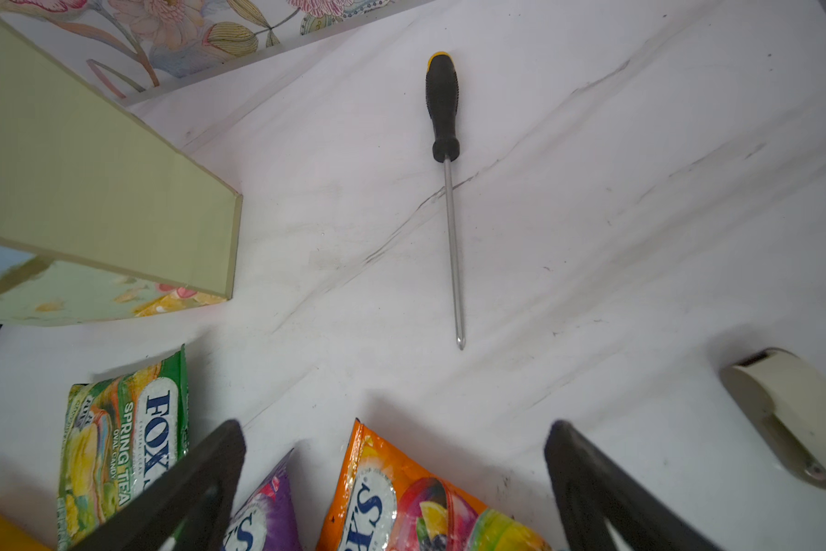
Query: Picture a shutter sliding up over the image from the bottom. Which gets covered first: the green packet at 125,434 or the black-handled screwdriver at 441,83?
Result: the green packet
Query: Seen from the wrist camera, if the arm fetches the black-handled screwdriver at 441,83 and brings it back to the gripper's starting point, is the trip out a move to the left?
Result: no
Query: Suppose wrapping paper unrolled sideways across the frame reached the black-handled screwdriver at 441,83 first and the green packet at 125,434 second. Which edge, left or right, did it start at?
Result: right
